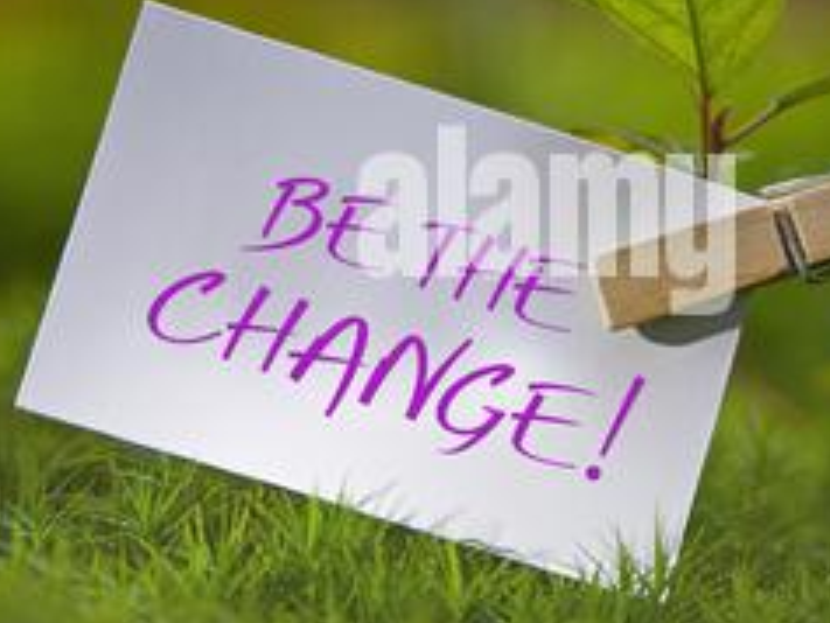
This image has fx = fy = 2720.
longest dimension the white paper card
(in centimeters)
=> 8.8
